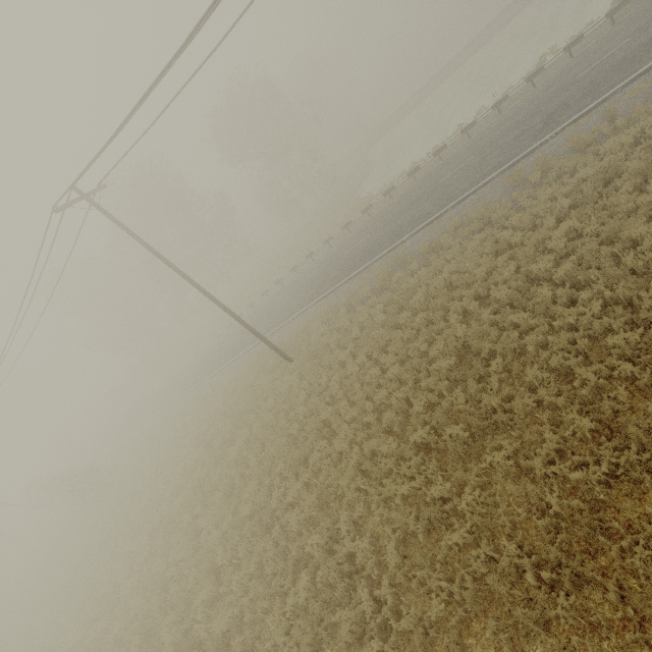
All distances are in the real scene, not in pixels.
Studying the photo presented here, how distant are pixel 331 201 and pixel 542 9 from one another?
28.7 metres

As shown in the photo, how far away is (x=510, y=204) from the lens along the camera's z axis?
13086 mm

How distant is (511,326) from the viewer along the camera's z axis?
936cm

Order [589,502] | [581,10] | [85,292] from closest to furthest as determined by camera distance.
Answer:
[589,502], [581,10], [85,292]

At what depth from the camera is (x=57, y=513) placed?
3247 centimetres

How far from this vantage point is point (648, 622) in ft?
15.1

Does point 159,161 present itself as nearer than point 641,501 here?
No

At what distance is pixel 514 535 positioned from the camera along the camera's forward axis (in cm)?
618

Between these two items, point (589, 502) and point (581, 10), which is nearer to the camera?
point (589, 502)

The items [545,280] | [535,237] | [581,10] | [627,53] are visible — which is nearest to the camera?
[545,280]

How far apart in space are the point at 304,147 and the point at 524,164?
27.5 metres

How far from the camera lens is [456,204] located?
16.5m

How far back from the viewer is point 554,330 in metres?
8.51

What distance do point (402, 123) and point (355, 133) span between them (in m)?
15.0

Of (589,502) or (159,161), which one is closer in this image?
(589,502)

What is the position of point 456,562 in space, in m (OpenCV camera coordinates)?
(2.68, 4.84, 6.67)

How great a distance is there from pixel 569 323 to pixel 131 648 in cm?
1688

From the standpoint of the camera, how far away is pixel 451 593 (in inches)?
251
